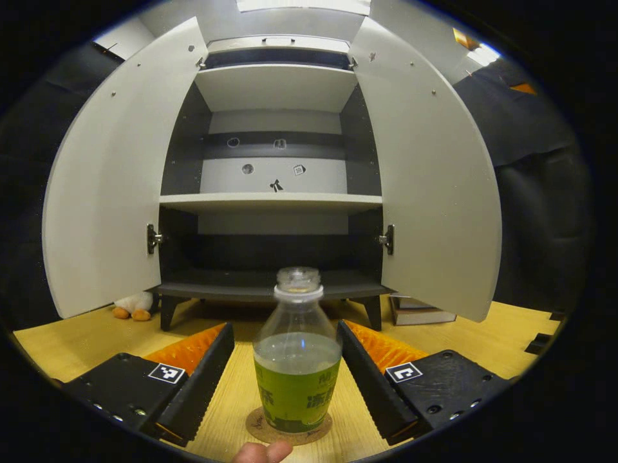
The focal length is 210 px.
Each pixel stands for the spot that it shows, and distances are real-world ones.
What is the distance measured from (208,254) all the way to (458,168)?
2.190 feet

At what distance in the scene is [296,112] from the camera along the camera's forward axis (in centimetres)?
65.6

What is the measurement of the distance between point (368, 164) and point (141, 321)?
2.451 ft

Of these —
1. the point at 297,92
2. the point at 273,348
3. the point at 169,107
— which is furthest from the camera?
the point at 297,92

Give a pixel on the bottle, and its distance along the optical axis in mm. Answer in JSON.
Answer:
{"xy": [296, 370], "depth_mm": 94}

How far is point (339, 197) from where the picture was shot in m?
0.391

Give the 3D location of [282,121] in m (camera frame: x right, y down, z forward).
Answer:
(-0.085, -0.452, 0.650)

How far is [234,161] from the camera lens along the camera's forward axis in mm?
628

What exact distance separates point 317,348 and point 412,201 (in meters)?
0.303

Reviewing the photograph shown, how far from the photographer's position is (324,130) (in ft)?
2.229

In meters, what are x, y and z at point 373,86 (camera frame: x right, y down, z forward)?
(0.166, -0.393, 0.361)

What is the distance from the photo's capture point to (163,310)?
1.119 feet

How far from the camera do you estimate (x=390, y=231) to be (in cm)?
37.8

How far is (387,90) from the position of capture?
1.033ft

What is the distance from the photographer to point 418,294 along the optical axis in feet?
0.956

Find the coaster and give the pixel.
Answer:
[293,438]

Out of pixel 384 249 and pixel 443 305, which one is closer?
pixel 443 305

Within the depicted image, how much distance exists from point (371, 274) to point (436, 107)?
0.433 metres

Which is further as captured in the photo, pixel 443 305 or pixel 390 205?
pixel 390 205
